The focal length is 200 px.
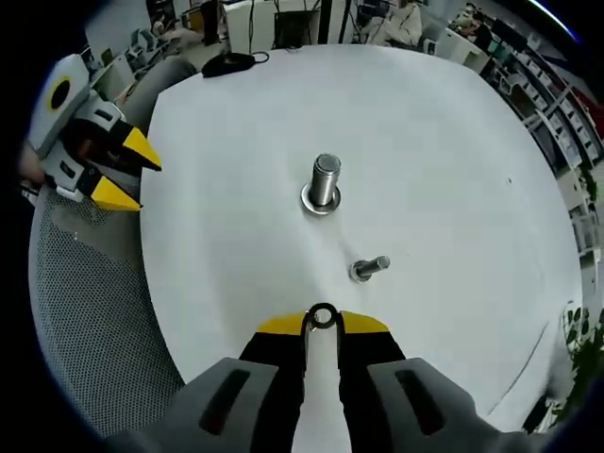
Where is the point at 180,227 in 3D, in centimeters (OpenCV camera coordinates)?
(-14.5, 0.2, 18.1)

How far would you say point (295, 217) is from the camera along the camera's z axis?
0.630ft

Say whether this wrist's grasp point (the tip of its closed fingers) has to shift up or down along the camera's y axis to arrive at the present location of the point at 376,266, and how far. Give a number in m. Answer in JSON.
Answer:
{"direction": "up", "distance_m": 0.027}

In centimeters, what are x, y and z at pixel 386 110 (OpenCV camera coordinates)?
(11.0, -17.7, 25.5)

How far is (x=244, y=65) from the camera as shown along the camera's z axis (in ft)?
0.909

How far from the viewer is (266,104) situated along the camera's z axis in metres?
0.245

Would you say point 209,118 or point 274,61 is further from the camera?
point 274,61

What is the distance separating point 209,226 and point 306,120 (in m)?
0.178

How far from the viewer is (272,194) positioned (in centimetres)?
19.8

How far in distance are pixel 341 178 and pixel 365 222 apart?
0.054m

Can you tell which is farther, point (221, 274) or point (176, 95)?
point (176, 95)

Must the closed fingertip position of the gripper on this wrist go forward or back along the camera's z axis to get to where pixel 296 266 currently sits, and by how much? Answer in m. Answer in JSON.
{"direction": "forward", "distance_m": 0.050}

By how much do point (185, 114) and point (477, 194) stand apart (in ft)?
1.554

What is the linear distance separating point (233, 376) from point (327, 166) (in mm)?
130

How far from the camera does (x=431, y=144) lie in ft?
0.790

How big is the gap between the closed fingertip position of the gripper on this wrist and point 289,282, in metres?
0.056

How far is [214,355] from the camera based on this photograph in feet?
0.471

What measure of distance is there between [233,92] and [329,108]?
0.164 metres

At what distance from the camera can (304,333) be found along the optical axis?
8.3 centimetres

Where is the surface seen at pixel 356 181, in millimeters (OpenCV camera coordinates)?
(45, -48, 209)

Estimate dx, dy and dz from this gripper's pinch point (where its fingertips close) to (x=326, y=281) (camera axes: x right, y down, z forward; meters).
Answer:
(-0.001, -0.005, 0.047)

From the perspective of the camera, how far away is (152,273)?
162mm

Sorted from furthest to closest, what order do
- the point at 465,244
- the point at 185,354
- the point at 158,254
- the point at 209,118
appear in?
the point at 209,118, the point at 465,244, the point at 158,254, the point at 185,354

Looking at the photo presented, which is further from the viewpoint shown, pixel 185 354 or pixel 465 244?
pixel 465 244

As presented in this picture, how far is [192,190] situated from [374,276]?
0.215 metres

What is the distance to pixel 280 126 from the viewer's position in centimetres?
23.0

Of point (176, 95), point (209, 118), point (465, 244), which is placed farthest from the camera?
point (176, 95)
